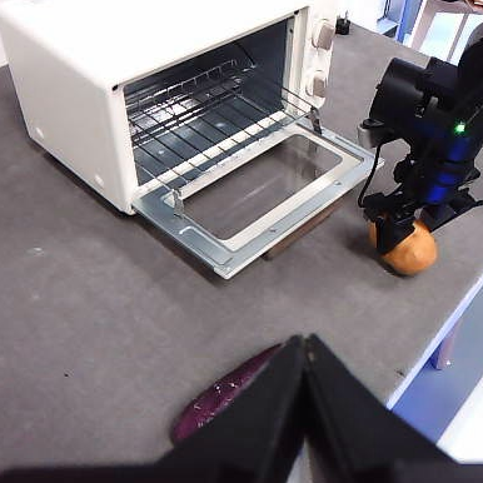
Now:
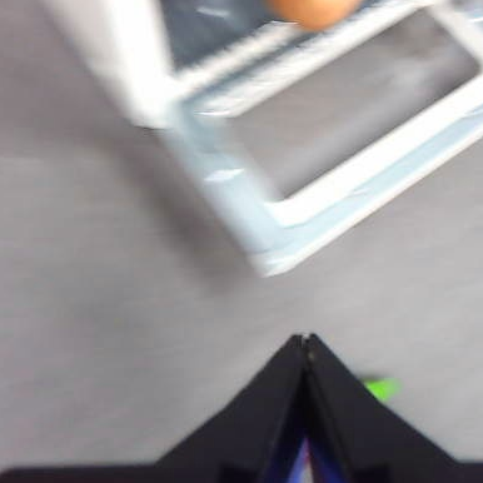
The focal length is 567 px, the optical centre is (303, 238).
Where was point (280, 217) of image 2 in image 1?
[226, 246]
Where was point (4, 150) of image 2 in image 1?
[27, 244]
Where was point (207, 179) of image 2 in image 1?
[173, 233]
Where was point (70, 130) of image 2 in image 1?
[72, 227]
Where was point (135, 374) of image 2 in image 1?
[138, 362]
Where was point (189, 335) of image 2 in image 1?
[172, 335]
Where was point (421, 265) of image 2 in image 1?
[323, 275]
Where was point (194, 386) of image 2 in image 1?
[180, 364]
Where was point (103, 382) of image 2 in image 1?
[115, 370]
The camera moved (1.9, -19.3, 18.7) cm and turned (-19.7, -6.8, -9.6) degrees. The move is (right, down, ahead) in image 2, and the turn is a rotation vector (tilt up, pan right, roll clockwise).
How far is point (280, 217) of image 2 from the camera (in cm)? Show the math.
Match in image 1: (226, 246)
Lens distortion: small
Corrected for the turn = (226, 246) rotated by (19.7, 6.8, 9.6) degrees = (308, 37)
Shift in y = 37 - 217 = -180 px
Pixels from centre = 37 - 238 = -201 px
Depth = (focal length * move down - pixels from centre * move ahead) / shift = (567 * (-19.3) - (-201) * 18.7) / (-180) = (-10943.1 - (-3758.7)) / (-180) = -7184.4 / (-180) = 39.9 cm
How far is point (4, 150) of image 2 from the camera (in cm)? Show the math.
Match in image 1: (27, 244)
Lens distortion: small
Corrected for the turn = (27, 244) rotated by (19.7, 6.8, 9.6) degrees = (110, 4)
Shift in y = 4 - 150 = -146 px
Pixels from centre = 4 - 238 = -234 px
Depth = (focal length * move down - pixels from centre * move ahead) / shift = (567 * (-19.3) - (-234) * 18.7) / (-146) = (-10943.1 - (-4375.8)) / (-146) = -6567.3 / (-146) = 45.0 cm
